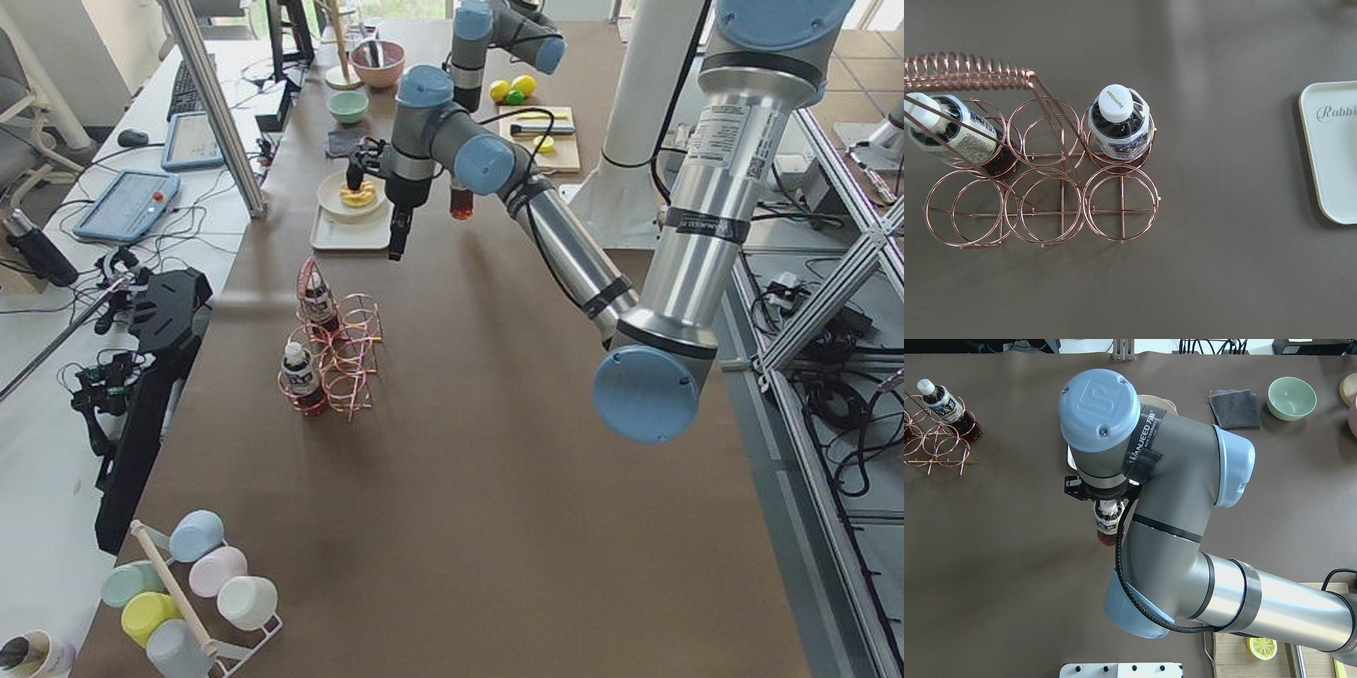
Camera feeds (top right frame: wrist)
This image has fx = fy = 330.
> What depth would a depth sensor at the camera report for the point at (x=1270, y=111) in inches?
Approximately 20 inches
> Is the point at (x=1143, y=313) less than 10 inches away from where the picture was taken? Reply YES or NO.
NO
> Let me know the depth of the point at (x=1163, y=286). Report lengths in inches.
Approximately 18 inches
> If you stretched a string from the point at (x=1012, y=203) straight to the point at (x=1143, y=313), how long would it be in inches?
Approximately 10 inches
